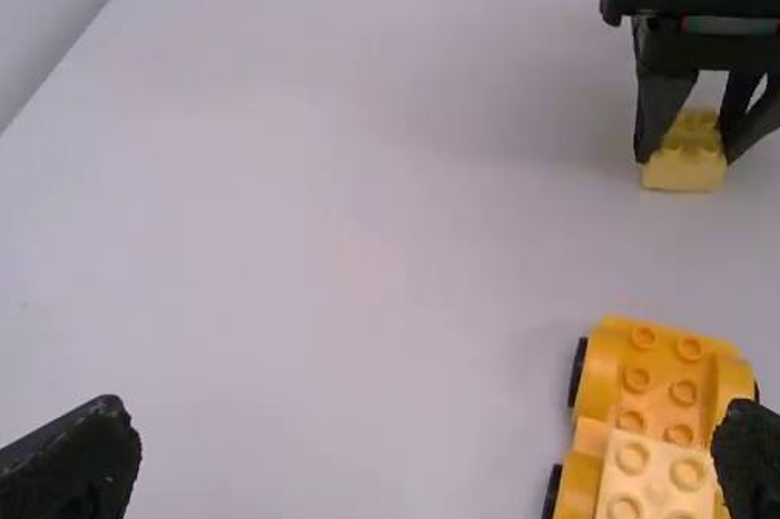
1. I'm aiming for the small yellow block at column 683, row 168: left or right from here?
right
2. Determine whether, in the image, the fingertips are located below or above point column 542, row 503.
above
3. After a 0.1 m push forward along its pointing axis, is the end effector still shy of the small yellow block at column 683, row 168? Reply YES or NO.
YES
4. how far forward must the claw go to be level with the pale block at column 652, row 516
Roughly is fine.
5 cm
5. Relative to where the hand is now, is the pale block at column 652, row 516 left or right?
right
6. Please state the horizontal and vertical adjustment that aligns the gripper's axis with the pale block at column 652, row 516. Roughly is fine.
right: 7 cm; down: 8 cm
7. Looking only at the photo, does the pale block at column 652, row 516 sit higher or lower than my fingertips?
lower
